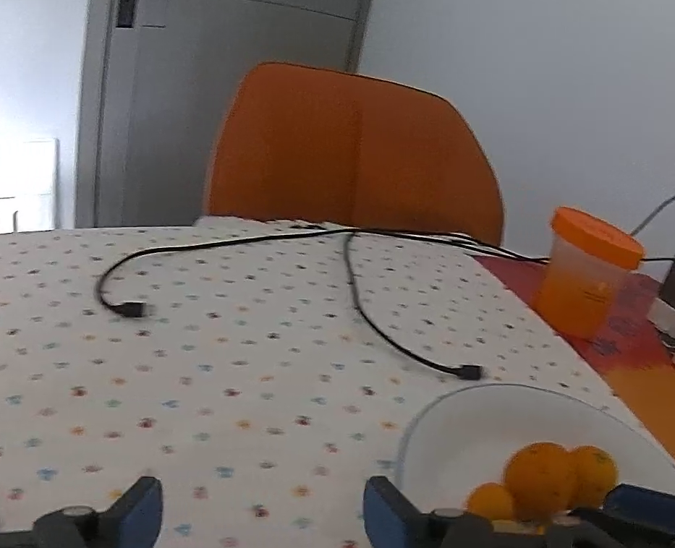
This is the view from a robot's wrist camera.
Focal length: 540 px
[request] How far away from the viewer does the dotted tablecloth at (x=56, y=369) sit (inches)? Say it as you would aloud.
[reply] Eleven inches.
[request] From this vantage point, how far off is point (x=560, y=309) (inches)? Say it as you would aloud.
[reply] Twenty inches.
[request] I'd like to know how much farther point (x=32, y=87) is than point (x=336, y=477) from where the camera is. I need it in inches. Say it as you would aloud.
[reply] Forty-three inches.
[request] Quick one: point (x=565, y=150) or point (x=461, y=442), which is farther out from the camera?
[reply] Point (x=565, y=150).
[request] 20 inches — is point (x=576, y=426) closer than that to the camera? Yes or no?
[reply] Yes.
